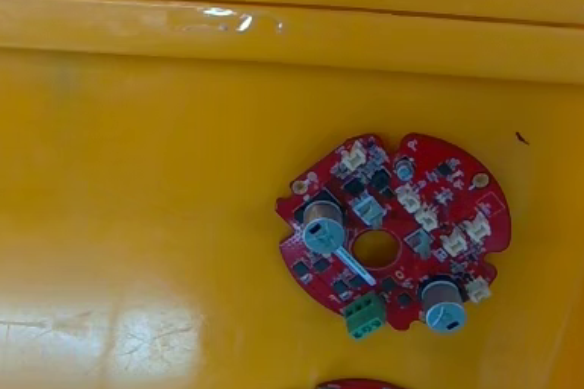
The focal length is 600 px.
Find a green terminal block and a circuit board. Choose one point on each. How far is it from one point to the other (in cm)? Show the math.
Green terminal block: at (367, 313), depth ≈ 25.3 cm
Circuit board: at (439, 208), depth ≈ 23.4 cm
Gap across the image ≈ 5.2 cm
Depth gap = 25.3 − 23.4 = 1.9 cm
Distance = √(gap across the image² + depth gap²) = √(5.2² + 1.9²) = 5.5 cm
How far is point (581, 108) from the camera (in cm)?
23.4
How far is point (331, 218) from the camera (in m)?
0.23
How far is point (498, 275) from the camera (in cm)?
26.1
